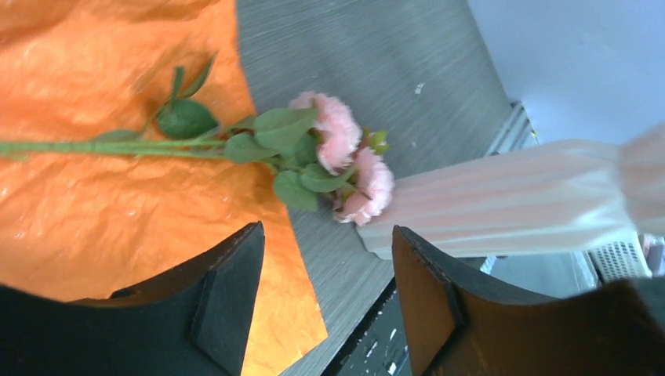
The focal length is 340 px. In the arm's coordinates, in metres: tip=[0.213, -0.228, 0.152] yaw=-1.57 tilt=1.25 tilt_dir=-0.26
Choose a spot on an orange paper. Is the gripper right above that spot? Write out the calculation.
Orange paper: at (109, 217)
Going straight down, the gripper lands at: (214, 253)
Gap right in the picture ≈ -0.071 m
Gap up in the picture ≈ 0.018 m
Picture right, in the arm's axes = (cos(yaw), sin(yaw)) = (cos(-1.57), sin(-1.57)) = (0.001, -1.000)
Picture up, in the arm's axes = (-sin(yaw), cos(yaw)) = (1.000, 0.001)
Move = gap right × picture right + gap up × picture up = -0.071 × (0.001, -1.000) + 0.018 × (1.000, 0.001) = (0.018, 0.071) m
New position = tip + move = (0.213, -0.228) + (0.018, 0.071) = (0.231, -0.157) m
Length of the move = √(0.018² + 0.071²) = 0.073 m
Lined up (within 0.02 m)? 0.073 ≥ 0.02, so no
